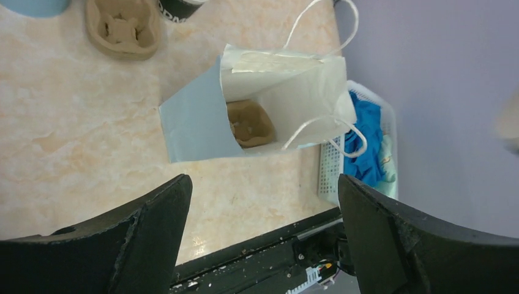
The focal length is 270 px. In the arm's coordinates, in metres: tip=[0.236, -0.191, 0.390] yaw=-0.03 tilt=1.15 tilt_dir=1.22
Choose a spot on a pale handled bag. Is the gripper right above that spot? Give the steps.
Pale handled bag: pixel (292, 81)
Where the gripper would land: (135, 190)
Error right in the picture ≈ 0.211 m
Error up in the picture ≈ 0.193 m
Picture right, in the arm's axes = (cos(yaw), sin(yaw)) = (cos(-0.03), sin(-0.03)) = (1.000, -0.030)
Picture up, in the arm's axes = (-sin(yaw), cos(yaw)) = (0.030, 1.000)
Move = error right × picture right + error up × picture up = 0.211 × (1.000, -0.030) + 0.193 × (0.030, 1.000) = (0.217, 0.187) m
New position = tip + move = (0.236, -0.191) + (0.217, 0.187) = (0.453, -0.004) m
Length of the move = √(0.217² + 0.187²) = 0.286 m
Lined up (within 0.02 m)? 0.286 ≥ 0.02, so no
